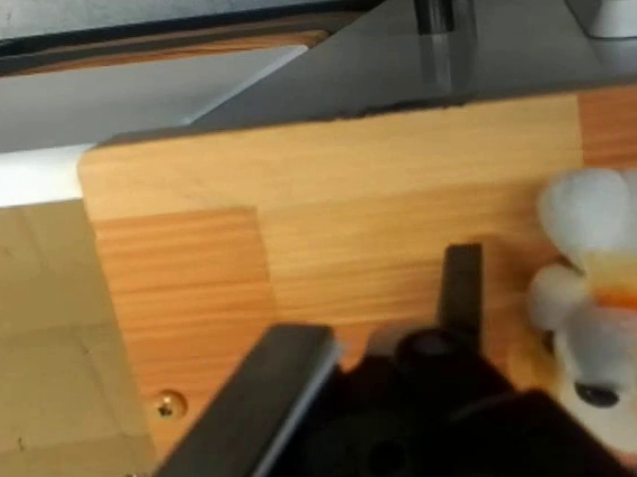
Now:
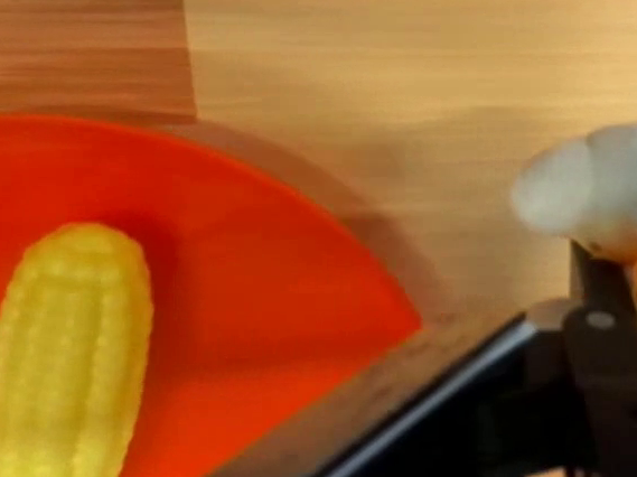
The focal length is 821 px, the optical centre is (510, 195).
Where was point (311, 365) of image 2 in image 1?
out of view
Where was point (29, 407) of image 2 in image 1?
out of view
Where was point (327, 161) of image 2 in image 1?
out of view
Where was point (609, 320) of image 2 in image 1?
on the gripper
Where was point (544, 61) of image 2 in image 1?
out of view
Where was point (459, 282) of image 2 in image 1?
out of view
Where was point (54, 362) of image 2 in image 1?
out of view
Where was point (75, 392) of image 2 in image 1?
out of view
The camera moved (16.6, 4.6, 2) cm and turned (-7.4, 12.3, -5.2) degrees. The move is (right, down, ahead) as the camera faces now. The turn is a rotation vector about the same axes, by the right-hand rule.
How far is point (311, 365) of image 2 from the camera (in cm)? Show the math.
Match in image 1: out of view, so can't triangulate
Estimated depth: about 21.3 cm
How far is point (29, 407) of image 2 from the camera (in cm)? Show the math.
Match in image 1: out of view, so can't triangulate
Estimated depth: about 18.0 cm
